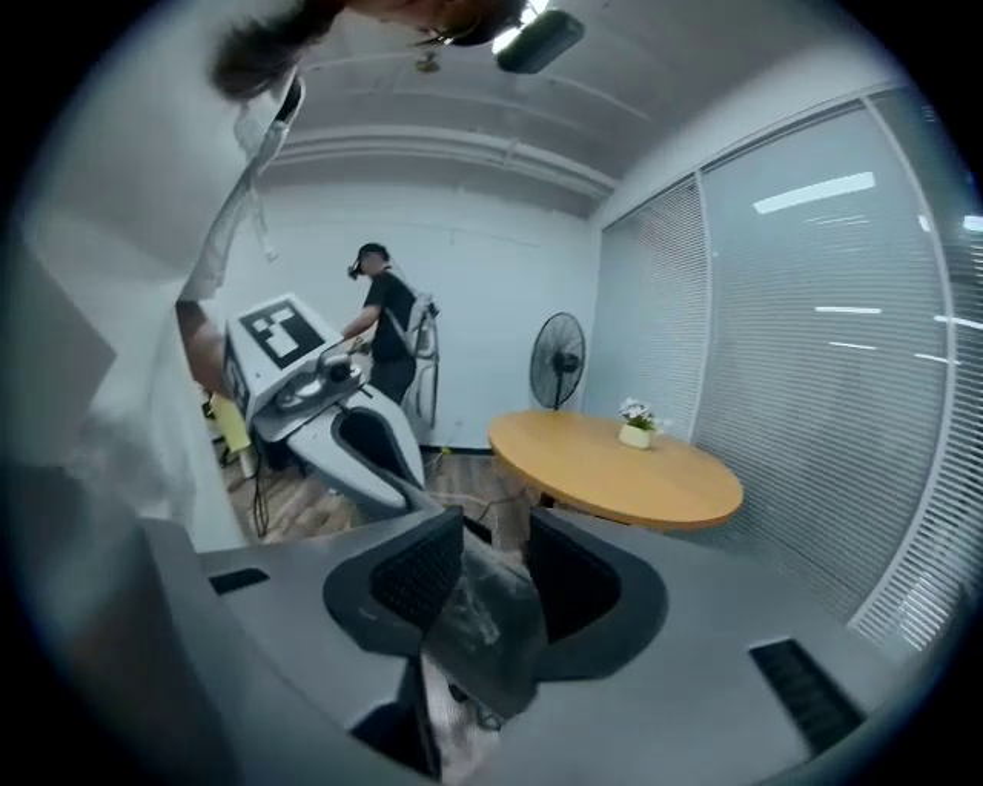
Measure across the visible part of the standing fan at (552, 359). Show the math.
Real size ≈ 43.2 cm
Opposite edges: (530, 357), (583, 363)
Size in pixels = sqrt((583 - 530)^2 + (363 - 357)^2) = 53 px
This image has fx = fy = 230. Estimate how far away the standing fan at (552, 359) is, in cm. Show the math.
Depth = focal length * real size / size in pixels = 230 * 43.2 / 53 = 187.5 cm
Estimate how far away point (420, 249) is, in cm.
180.6
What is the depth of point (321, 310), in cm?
175.1
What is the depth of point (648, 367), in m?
1.31
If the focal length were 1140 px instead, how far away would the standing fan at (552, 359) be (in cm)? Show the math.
Depth = focal length * real size / size in pixels = 1140 * 43.2 / 53 = 929.2 cm
